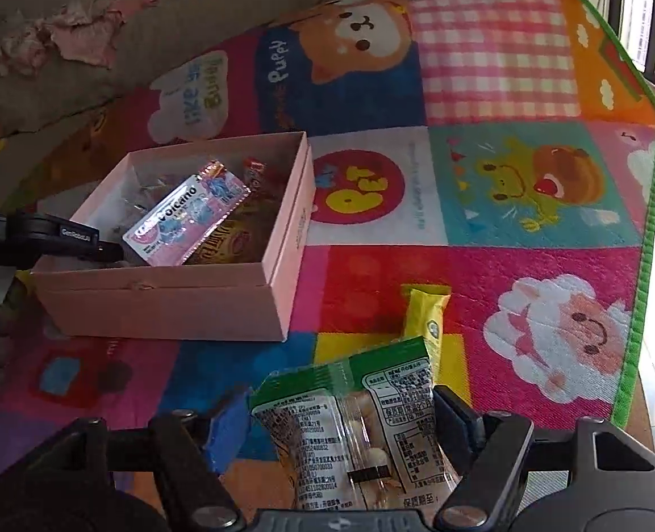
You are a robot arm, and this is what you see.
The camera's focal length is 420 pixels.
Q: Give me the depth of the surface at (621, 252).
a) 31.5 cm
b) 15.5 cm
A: a
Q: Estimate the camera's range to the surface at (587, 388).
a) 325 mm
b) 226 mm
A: b
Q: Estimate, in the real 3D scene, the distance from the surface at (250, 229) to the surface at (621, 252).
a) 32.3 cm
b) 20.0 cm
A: a
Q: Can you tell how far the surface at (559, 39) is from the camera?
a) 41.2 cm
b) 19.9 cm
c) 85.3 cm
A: a
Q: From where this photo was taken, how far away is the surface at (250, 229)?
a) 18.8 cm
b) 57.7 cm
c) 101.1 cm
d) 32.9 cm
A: d
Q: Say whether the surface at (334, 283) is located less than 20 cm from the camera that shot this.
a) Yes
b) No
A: b
